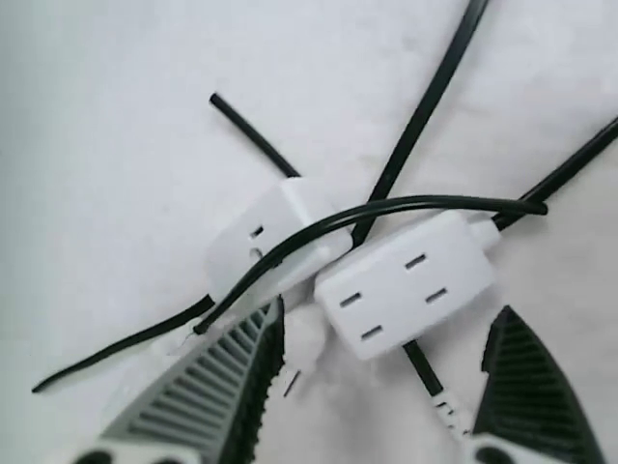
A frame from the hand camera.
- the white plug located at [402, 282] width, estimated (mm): 31
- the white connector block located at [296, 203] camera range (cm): 15.2
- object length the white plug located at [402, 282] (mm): 62
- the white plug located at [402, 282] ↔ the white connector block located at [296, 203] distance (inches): 1.8
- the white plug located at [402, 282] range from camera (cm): 13.7
